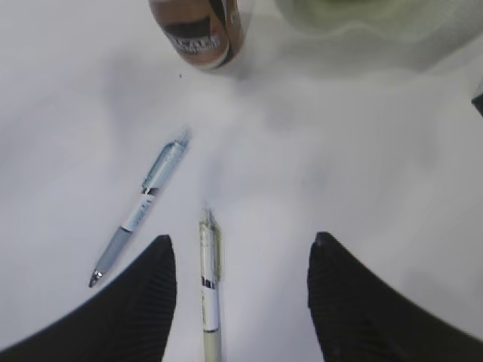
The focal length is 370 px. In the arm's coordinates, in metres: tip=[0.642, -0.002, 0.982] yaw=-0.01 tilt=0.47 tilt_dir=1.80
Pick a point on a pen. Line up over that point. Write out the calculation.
Pen: pixel (171, 154)
Going straight down, the gripper lands at: (261, 203)
Offset right in the picture ≈ -0.075 m
Offset up in the picture ≈ 0.041 m
Picture right, in the arm's axes = (cos(yaw), sin(yaw)) = (cos(-0.01), sin(-0.01)) = (1.000, -0.010)
Picture up, in the arm's axes = (-sin(yaw), cos(yaw)) = (0.010, 1.000)
Move = offset right * picture right + offset up * picture up = -0.075 * (1.000, -0.010) + 0.041 * (0.010, 1.000) = (-0.075, 0.042) m
Goal = tip + move = (0.642, -0.002) + (-0.075, 0.042) = (0.567, 0.040) m
Length of the move = sqrt((-0.075)^2 + 0.042^2) = 0.086 m
Lined up before moving (within 0.02 m)? 0.086 >= 0.02, so no
